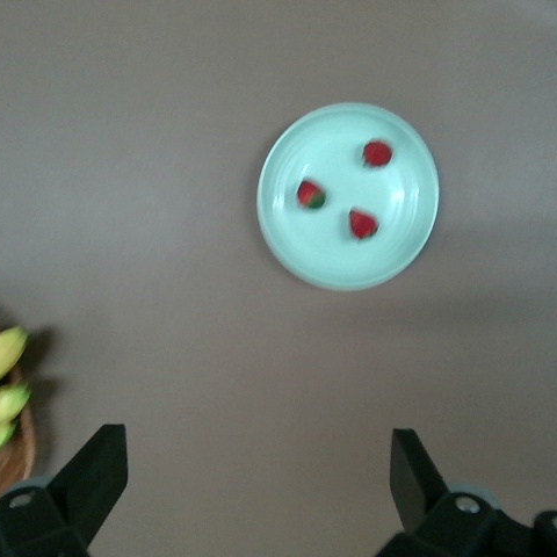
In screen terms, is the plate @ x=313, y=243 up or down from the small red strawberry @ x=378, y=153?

down

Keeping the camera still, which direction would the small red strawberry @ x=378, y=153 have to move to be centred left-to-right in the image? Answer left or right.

left

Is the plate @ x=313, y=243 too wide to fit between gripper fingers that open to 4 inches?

yes

